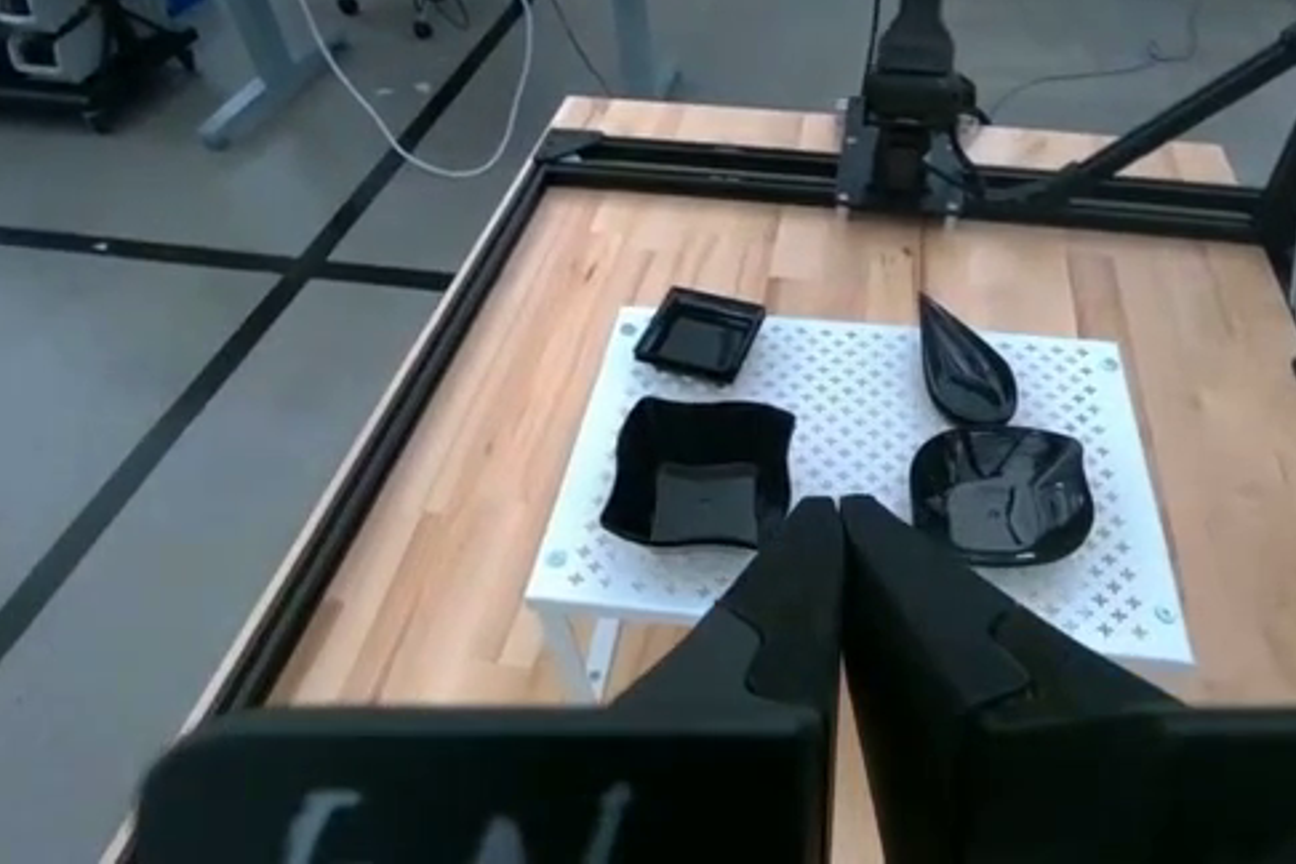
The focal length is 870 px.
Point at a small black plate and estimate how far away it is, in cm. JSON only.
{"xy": [700, 334], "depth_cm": 52.5}
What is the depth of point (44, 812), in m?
1.294
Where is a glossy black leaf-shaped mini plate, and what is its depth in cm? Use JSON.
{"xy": [1004, 502], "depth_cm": 42.5}
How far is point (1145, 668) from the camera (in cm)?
40.3
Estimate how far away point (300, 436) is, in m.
1.805
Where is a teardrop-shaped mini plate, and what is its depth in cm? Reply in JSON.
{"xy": [966, 372], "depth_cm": 49.4}
